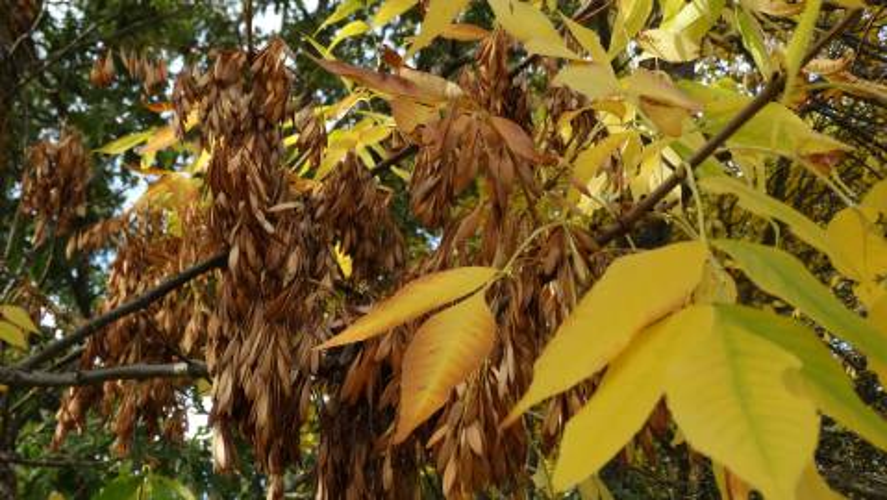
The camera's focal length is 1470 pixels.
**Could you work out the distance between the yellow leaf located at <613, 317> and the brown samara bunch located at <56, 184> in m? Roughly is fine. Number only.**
0.94

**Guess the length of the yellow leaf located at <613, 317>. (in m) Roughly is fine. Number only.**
0.11

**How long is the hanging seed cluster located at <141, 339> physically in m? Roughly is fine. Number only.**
0.20

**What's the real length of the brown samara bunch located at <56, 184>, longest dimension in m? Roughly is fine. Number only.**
0.11

